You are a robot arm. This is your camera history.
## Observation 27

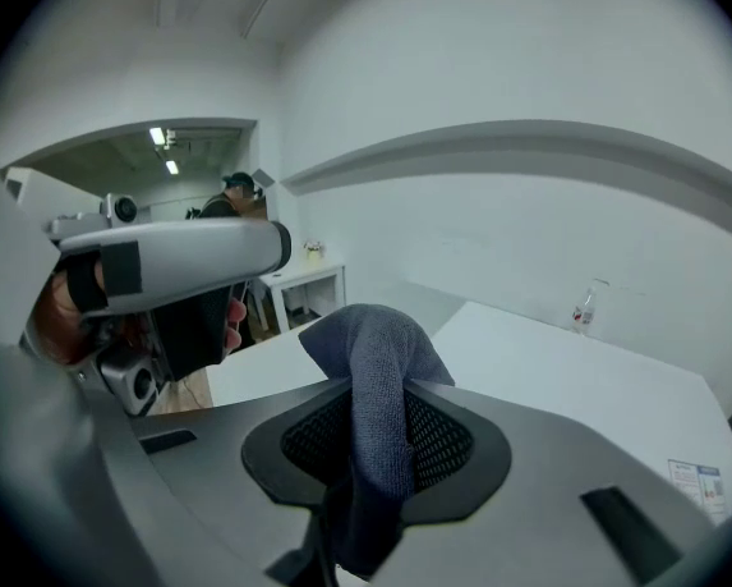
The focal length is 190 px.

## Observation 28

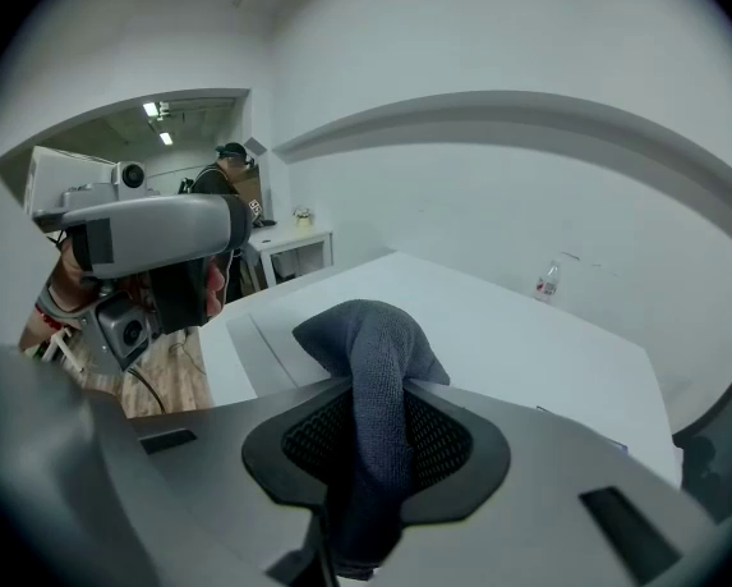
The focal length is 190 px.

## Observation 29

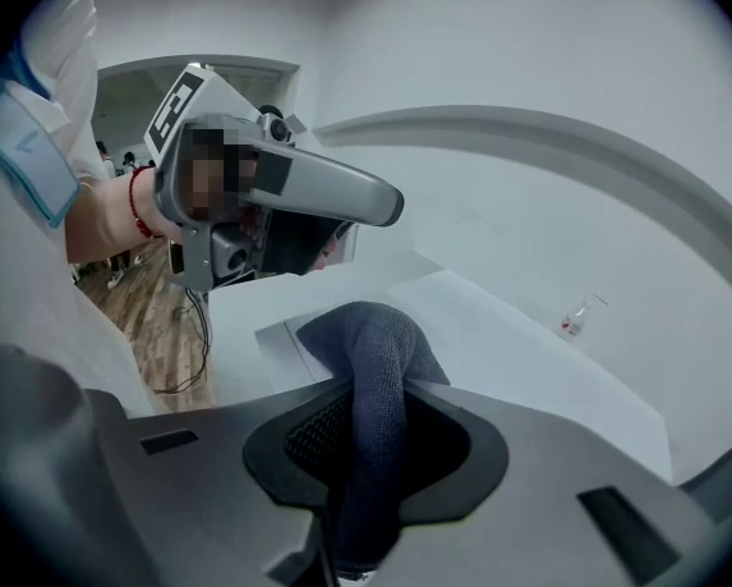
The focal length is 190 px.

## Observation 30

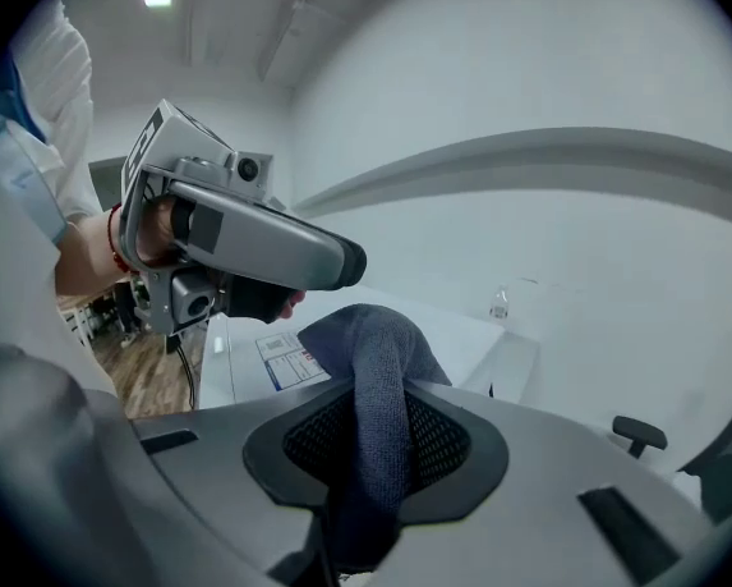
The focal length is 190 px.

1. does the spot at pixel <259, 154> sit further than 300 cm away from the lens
Nope.
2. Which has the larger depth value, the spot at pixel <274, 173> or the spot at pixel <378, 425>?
The spot at pixel <274, 173>.
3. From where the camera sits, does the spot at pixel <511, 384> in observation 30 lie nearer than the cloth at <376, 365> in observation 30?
Nope.
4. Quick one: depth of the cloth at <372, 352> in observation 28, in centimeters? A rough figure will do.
About 10 cm.
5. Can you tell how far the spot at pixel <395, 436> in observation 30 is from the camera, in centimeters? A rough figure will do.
About 8 cm.
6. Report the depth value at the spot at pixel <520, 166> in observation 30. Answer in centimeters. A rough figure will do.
About 51 cm.
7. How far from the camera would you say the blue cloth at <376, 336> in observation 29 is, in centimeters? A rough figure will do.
About 11 cm.
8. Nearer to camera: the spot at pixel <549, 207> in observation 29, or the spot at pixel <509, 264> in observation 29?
The spot at pixel <549, 207> in observation 29.
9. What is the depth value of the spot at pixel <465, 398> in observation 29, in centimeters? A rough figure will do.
About 8 cm.
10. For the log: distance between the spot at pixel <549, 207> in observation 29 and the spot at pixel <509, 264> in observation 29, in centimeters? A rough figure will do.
About 28 cm.
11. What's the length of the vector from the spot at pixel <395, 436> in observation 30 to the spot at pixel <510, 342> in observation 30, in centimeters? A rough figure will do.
About 77 cm.
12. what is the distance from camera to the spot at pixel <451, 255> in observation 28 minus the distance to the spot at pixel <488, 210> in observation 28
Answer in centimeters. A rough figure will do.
About 20 cm.
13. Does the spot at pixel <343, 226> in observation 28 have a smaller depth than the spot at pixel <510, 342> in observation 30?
Nope.
